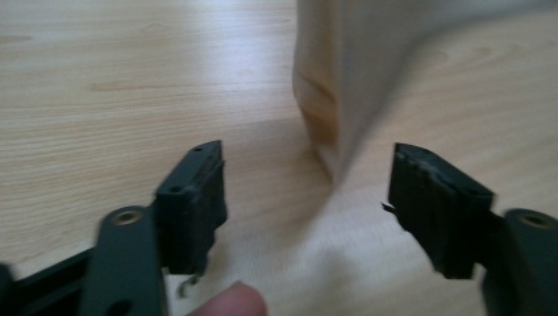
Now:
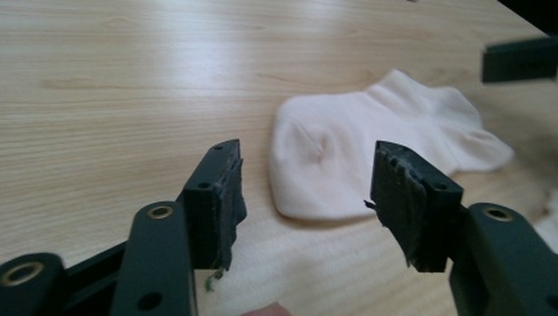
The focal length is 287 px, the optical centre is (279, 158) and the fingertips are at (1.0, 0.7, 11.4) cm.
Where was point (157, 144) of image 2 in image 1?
[187, 136]
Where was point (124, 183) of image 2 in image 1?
[158, 172]
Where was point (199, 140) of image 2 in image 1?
[225, 131]
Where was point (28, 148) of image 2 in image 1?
[79, 143]
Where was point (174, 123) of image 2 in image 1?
[203, 116]
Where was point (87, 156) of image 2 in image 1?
[127, 149]
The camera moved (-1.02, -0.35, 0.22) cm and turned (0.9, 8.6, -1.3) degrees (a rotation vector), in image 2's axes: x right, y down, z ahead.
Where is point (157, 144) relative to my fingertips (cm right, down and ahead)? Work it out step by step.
In image 1: (187, 136)
Lens distortion: small
With the camera's turn undone = (187, 136) rotated by (-0.9, -8.6, 1.3) degrees = (137, 137)
Parallax in x = 137 - 157 = -20 px
Pixels from centre = 137 - 279 = -142 px
Depth = (focal length × move right - pixels from centre × move ahead) / parallax = (287 × (-1.02) - (-142) × 0.22) / (-20) = (-292.74 - (-31.24)) / (-20) = -261.5 / (-20) = 13.1 cm
Right of the camera = (x - centre x) × depth / focal length = (157 - 279) × 13.1 / 287 = -5.6 cm
Down from the camera = (y - centre y) × depth / focal length = (144 - 158) × 13.1 / 287 = -0.6 cm
From the fingertips = (right, down, depth) - fingertips = (-5.6, -0.6, 13.1) - (1.0, 0.7, 11.4) = (-6.6, -1.3, 1.7) cm
Is that point where the fingertips would close? no
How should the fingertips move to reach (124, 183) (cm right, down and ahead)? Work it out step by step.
In image 1: (158, 172)
Lens distortion: small
With the camera's turn undone = (158, 172) rotated by (-0.9, -8.6, 1.3) degrees = (103, 174)
Parallax in x = 103 - 124 = -21 px
Pixels from centre = 103 - 279 = -176 px
Depth = (focal length × move right - pixels from centre × move ahead) / parallax = (287 × (-1.02) - (-176) × 0.22) / (-21) = (-292.74 - (-38.72)) / (-21) = -254.02 / (-21) = 12.1 cm
Right of the camera = (x - centre x) × depth / focal length = (124 - 279) × 12.1 / 287 = -6.5 cm
Down from the camera = (y - centre y) × depth / focal length = (183 - 158) × 12.1 / 287 = 1.1 cm
From the fingertips = (right, down, depth) - fingertips = (-6.5, 1.1, 12.1) - (1.0, 0.7, 11.4) = (-7.5, 0.4, 0.7) cm
Is that point where the fingertips would close? no
